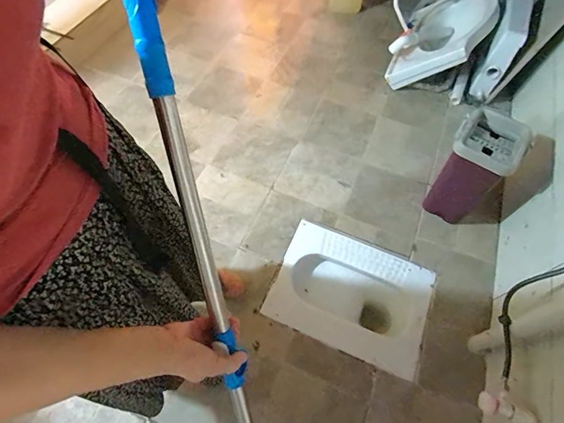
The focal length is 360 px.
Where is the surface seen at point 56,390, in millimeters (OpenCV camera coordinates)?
(-216, 171, 341)

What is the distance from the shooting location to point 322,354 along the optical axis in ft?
3.639

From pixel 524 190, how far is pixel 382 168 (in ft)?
1.692

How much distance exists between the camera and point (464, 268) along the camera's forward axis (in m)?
1.281

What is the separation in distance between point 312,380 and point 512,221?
0.853 m

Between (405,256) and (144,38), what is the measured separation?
1.109 metres

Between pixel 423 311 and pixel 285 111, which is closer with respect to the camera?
pixel 423 311

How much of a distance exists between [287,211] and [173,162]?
0.949 meters

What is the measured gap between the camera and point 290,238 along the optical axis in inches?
51.28

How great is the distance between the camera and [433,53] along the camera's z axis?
4.838 feet

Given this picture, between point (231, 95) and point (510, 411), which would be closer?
point (510, 411)

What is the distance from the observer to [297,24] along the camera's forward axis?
6.735 feet

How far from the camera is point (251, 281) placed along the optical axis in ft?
3.961

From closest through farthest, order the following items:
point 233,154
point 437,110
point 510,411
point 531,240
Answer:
point 510,411
point 531,240
point 233,154
point 437,110

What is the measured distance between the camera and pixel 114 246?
0.433m

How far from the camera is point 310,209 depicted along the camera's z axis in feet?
4.460

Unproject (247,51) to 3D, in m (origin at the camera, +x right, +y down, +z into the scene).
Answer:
(-0.186, -0.857, 1.909)

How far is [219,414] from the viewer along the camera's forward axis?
1.031 m

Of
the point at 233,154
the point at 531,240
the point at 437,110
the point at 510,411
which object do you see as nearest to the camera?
the point at 510,411

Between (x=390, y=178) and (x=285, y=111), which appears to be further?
(x=285, y=111)

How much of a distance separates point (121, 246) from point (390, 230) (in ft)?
3.487

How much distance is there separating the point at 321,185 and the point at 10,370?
1211mm

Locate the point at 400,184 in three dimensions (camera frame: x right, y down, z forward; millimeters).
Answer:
(489, -113, 1474)
